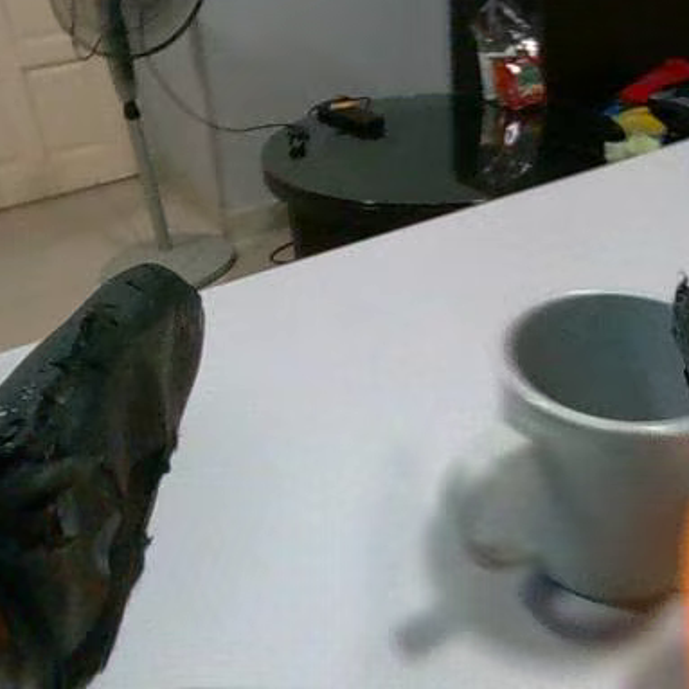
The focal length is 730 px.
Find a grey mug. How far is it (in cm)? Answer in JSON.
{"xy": [594, 448], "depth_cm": 23.4}
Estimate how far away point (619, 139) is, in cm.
133.0
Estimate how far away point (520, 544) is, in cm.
28.9
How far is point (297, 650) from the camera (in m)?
0.258
